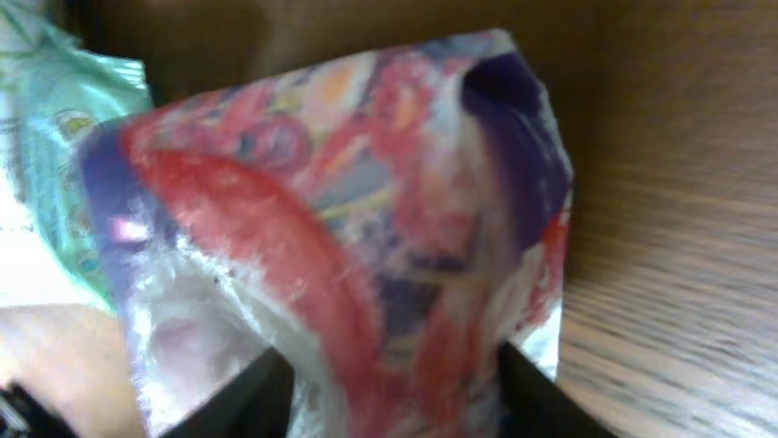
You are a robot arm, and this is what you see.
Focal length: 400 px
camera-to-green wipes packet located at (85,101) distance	15.5cm
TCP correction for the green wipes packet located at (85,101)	Left 12.0cm, then up 4.9cm
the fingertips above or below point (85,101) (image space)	Below
